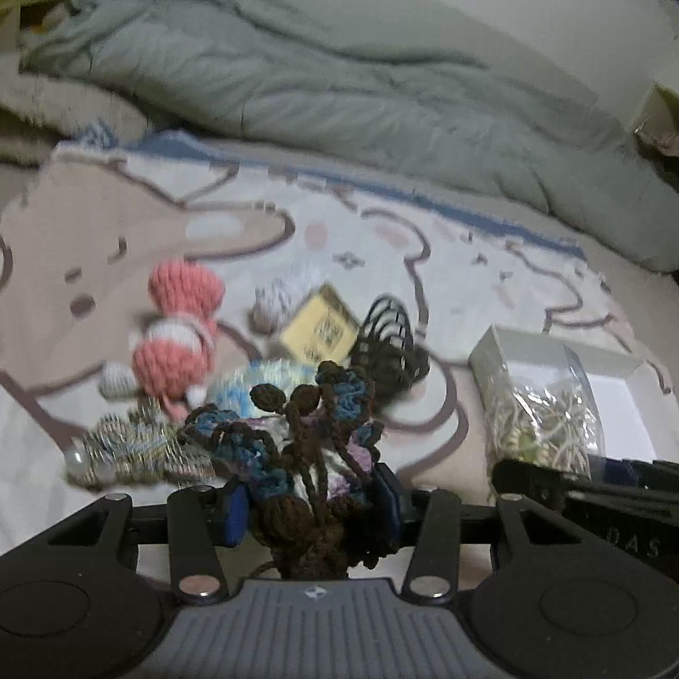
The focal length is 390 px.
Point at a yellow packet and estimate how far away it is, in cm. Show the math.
Position in the image: (322, 331)
Opposite edges: (299, 309), (346, 357)
Span in the image = sqrt((346 - 299)^2 + (357 - 309)^2) = 67 px
Real span: about 5.5 cm
Distance = focal length * real span / span in the image = 390 * 5.5 / 67 = 32.0 cm
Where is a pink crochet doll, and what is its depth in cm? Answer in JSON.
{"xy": [174, 354], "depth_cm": 25.8}
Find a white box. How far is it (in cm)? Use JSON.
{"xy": [633, 409], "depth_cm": 41.7}
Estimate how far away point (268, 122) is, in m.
0.557
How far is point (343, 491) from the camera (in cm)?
12.3
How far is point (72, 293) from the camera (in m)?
0.312
